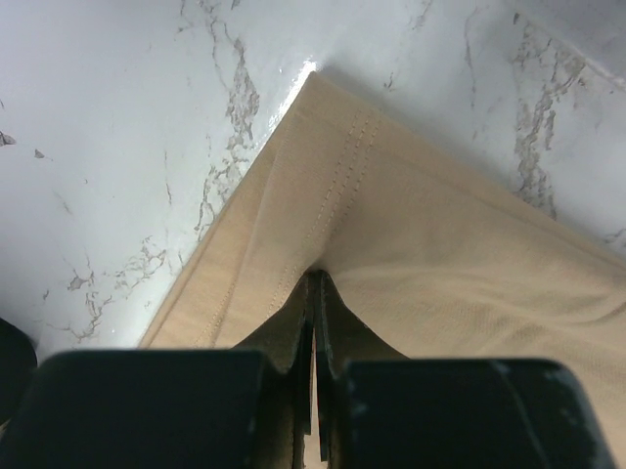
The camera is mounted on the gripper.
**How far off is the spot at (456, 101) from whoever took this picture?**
approximately 117 mm

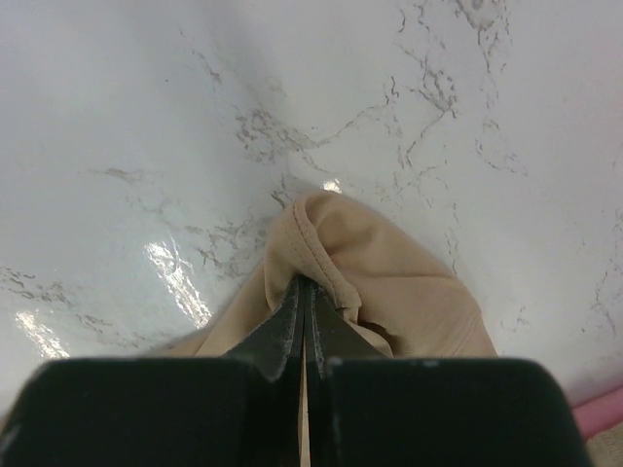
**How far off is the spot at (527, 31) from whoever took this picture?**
approximately 138 mm

